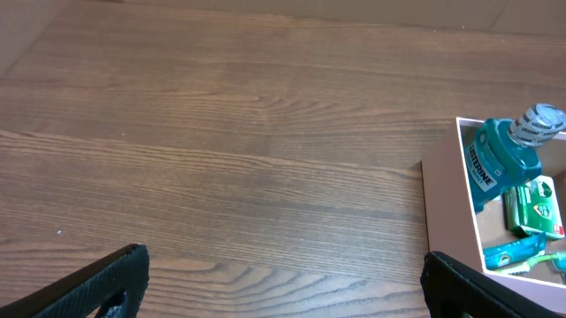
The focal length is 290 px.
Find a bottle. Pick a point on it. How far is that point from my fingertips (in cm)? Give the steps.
Where the fingertips would meet: pixel (281, 261), depth ≈ 9.5 cm
Bottle: pixel (504, 164), depth ≈ 29.4 cm
Forward = object depth − fingertip depth = 29.4 − 9.5 = 19.9 cm
Right of the fingertips ≈ 22.9 cm
Down from the fingertips ≈ -2.9 cm
Total distance = √(forward² + right² + down²) = √(19.9² + 22.9² + (-2.9)²) = 30.5 cm
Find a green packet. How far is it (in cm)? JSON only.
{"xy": [531, 202], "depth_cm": 37.1}
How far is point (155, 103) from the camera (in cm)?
48.5
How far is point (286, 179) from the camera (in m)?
0.415
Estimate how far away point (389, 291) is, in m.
0.340
